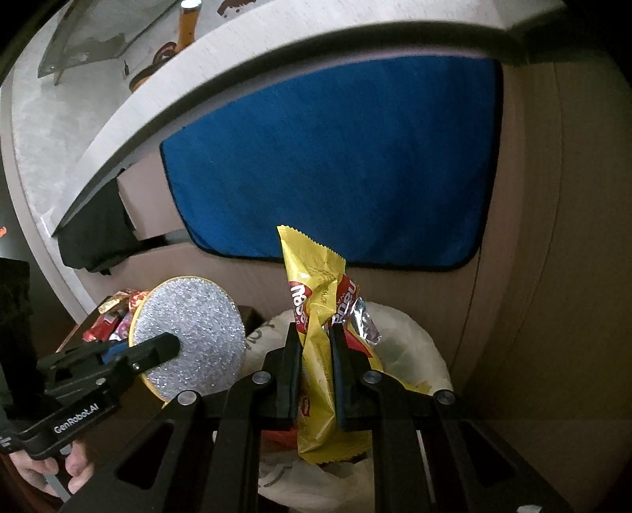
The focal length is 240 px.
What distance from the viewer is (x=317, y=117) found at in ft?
0.594

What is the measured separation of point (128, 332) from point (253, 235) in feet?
0.976

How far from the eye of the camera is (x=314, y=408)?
8.6 centimetres

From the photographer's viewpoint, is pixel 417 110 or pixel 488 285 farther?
pixel 488 285

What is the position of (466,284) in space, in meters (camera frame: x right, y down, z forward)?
(0.177, 0.020, 0.243)

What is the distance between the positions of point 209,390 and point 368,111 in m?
0.259

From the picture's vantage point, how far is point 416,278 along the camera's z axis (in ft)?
0.847

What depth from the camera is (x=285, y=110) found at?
18.3 cm

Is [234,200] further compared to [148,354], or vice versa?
[234,200]

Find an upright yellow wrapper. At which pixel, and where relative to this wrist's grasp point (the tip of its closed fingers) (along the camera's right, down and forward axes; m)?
(316,315), offset (0.000, -0.015, -0.022)

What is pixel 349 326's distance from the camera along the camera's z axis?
120mm

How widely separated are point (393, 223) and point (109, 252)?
1.819 feet

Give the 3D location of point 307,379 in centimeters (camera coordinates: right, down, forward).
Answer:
(-0.3, 4.6, 9.2)

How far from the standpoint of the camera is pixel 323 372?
9.0 cm

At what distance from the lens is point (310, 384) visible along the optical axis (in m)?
0.090

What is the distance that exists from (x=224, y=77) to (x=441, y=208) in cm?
23.9

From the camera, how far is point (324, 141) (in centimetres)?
19.3

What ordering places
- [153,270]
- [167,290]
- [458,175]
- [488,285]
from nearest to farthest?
1. [167,290]
2. [458,175]
3. [488,285]
4. [153,270]
